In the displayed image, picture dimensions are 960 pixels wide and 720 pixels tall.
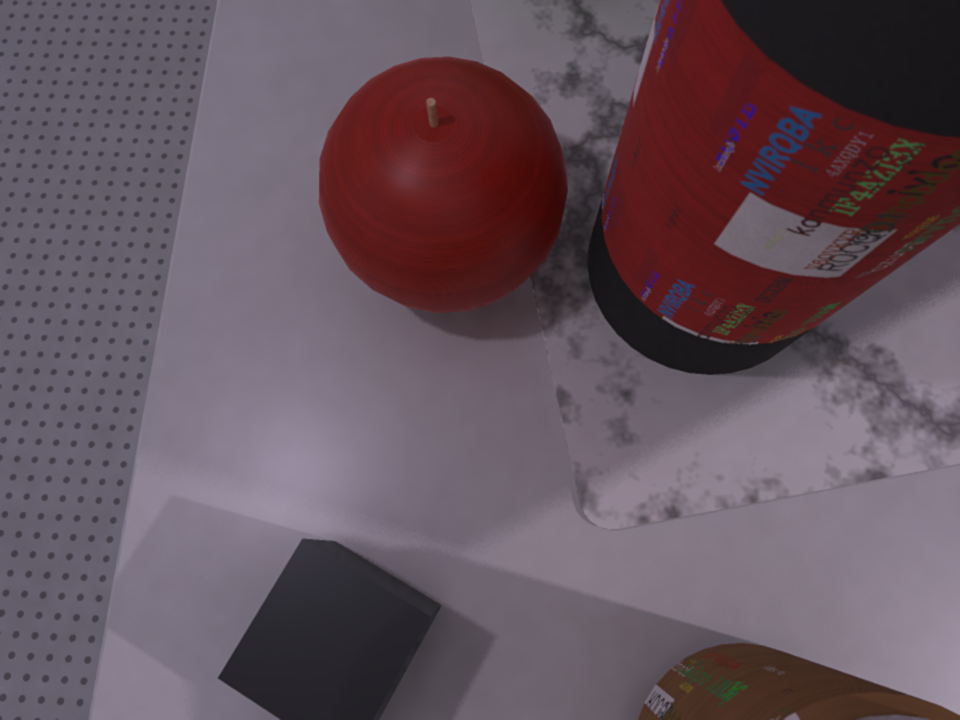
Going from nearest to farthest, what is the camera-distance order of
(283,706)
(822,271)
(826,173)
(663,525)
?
(826,173), (822,271), (283,706), (663,525)

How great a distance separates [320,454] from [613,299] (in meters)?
0.12

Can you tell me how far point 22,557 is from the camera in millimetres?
877

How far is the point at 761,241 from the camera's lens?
0.16 meters

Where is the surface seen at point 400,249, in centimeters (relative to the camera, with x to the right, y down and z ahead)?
(-2.4, -3.3, 21.1)

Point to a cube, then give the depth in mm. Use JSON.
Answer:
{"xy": [330, 637], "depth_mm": 203}

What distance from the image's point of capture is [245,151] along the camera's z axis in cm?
29.5

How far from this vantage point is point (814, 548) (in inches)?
9.77

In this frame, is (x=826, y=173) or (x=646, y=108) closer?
(x=826, y=173)

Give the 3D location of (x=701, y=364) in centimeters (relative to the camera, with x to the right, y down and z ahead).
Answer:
(7.8, 0.2, 25.1)

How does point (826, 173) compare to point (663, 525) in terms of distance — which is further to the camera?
point (663, 525)

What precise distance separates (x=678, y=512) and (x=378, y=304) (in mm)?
135

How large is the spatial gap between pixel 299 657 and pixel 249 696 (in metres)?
0.02

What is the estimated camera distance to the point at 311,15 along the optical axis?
12.28 inches

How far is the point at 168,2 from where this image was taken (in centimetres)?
109.0

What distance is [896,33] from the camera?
0.10 meters

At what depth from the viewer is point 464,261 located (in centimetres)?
21.4

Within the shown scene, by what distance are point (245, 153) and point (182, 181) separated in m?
0.80
